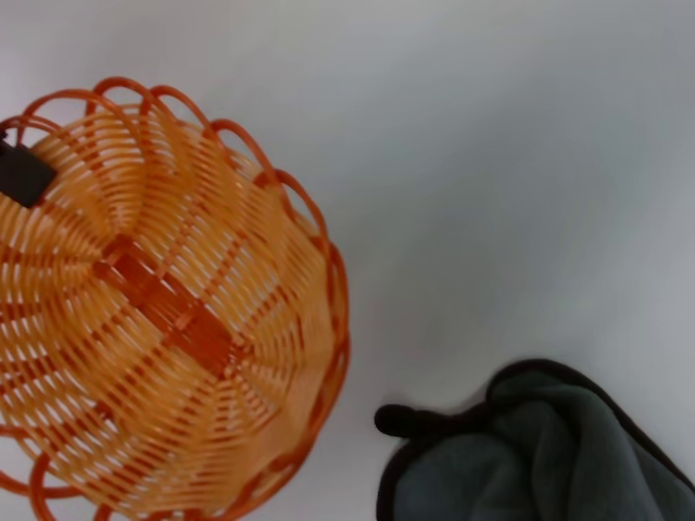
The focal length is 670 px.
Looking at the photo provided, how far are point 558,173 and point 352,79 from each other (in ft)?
0.37

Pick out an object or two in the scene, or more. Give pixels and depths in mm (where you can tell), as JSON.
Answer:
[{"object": "towel", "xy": [543, 456], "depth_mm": 285}, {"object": "basket", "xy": [164, 315]}]

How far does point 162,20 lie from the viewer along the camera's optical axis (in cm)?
38.5

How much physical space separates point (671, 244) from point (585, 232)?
0.122ft

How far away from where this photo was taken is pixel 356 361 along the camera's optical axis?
31.9 centimetres

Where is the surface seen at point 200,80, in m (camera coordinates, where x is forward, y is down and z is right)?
(0.368, -0.095, -0.070)

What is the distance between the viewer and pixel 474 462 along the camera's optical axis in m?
0.30

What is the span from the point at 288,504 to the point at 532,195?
184mm

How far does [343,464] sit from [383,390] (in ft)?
0.13

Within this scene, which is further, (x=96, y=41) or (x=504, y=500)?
(x=96, y=41)

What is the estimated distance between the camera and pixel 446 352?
1.030ft

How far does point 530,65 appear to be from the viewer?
0.33 metres

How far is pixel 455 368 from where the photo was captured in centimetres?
31.3

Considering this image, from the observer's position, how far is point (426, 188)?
32.4cm

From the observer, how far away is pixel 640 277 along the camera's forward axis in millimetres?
305

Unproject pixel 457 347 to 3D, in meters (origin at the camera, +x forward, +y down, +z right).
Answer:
(0.313, 0.043, 0.060)
